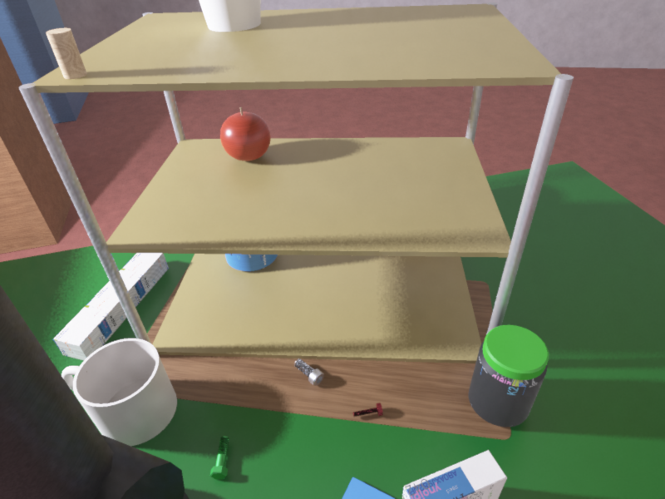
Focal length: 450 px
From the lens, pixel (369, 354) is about 59.2 cm away.
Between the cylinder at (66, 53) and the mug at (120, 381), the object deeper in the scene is the mug.
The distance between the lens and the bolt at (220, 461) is 48.4 cm.
